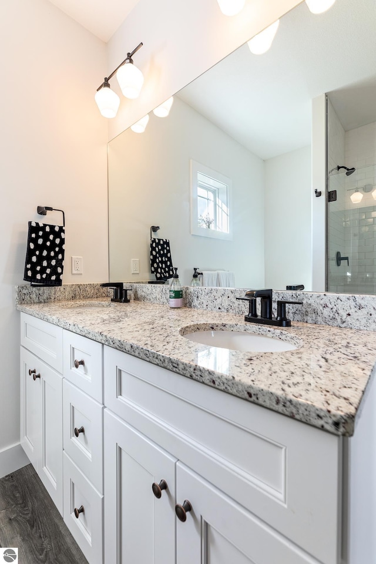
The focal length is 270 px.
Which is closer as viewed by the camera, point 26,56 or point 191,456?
point 191,456

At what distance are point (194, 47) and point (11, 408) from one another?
84.0 inches

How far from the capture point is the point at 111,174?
6.33 ft

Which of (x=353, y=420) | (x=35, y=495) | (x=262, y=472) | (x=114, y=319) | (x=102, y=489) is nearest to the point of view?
(x=353, y=420)

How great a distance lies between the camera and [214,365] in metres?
0.51

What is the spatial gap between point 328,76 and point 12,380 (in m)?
1.99

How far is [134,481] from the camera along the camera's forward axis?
68 cm

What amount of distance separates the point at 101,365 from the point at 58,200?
1.27 meters

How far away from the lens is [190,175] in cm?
142

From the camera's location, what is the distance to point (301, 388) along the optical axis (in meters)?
0.40

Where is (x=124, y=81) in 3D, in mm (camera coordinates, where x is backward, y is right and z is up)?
(-1589, -378, 1200)

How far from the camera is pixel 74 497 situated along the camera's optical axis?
3.19 feet

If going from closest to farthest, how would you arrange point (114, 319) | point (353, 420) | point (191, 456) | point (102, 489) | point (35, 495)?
1. point (353, 420)
2. point (191, 456)
3. point (102, 489)
4. point (114, 319)
5. point (35, 495)

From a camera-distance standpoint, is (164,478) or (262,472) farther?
(164,478)

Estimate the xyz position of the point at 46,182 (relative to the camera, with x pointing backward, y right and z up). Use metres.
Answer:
(-1.59, -0.85, 0.60)

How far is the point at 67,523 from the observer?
3.26ft

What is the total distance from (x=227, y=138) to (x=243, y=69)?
0.27 metres

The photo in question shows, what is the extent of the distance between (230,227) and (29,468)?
1.69m

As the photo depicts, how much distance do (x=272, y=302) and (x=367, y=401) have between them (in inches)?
20.4

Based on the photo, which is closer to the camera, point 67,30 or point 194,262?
point 194,262

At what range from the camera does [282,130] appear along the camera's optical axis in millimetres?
1024

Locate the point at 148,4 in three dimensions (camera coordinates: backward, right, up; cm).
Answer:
(-155, -23, 161)

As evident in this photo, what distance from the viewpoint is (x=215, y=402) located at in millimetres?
485
